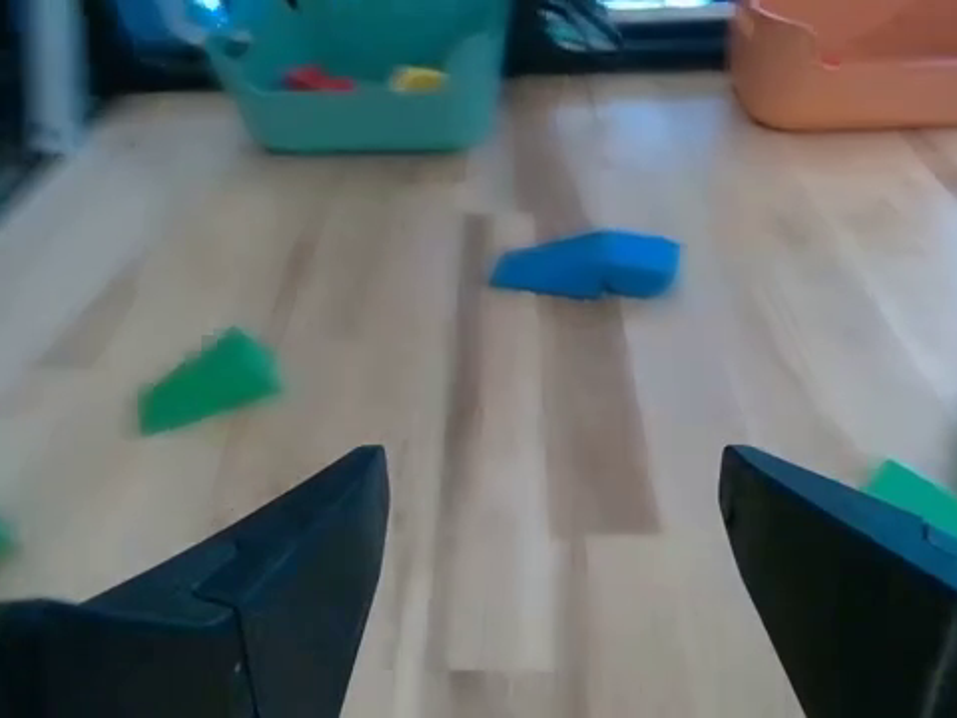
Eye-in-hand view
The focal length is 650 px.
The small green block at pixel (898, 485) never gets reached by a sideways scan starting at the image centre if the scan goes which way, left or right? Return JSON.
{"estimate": "left"}
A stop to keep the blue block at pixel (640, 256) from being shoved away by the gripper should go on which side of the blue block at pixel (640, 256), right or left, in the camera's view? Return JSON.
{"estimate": "right"}
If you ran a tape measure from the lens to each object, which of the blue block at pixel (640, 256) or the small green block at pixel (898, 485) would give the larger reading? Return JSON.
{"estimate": "the blue block"}
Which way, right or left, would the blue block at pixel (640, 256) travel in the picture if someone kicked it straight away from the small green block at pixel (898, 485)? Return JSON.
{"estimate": "left"}
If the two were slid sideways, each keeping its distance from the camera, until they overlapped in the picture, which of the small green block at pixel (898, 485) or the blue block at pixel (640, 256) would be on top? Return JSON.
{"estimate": "the small green block"}
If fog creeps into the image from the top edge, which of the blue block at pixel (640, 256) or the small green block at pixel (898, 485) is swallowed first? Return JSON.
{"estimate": "the blue block"}
